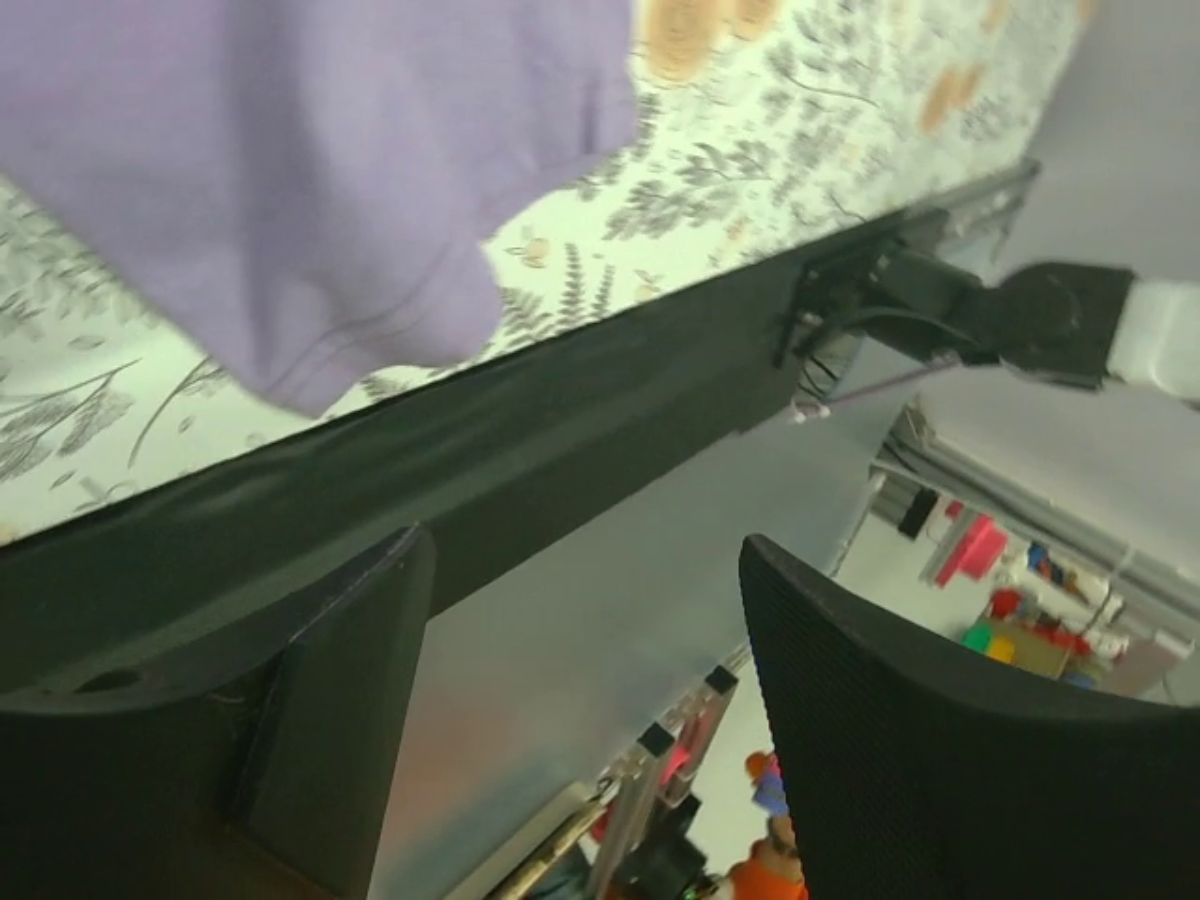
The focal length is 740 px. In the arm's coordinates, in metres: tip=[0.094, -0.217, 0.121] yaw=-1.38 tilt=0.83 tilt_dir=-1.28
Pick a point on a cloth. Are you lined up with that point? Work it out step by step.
Cloth: pixel (293, 173)
Going straight down, the gripper lands at: (319, 349)
Error right in the image: about 0.005 m (measured in the arm's xy plane; from this camera angle, the point appears left of the landing spot)
Error up in the image: about 0.048 m
Image right, in the arm's axes = (cos(yaw), sin(yaw)) = (cos(-1.38), sin(-1.38)) = (0.190, -0.982)
Image up, in the arm's axes = (-sin(yaw), cos(yaw)) = (0.982, 0.190)
Move = error right * image right + error up * image up = 0.005 * (0.190, -0.982) + 0.048 * (0.982, 0.190) = (0.048, 0.004) m
Target = tip + move = (0.094, -0.217) + (0.048, 0.004) = (0.142, -0.213) m
Length of the move = sqrt(0.048^2 + 0.004^2) = 0.048 m
Lined up (within 0.02 m)? 0.048 >= 0.02, so no
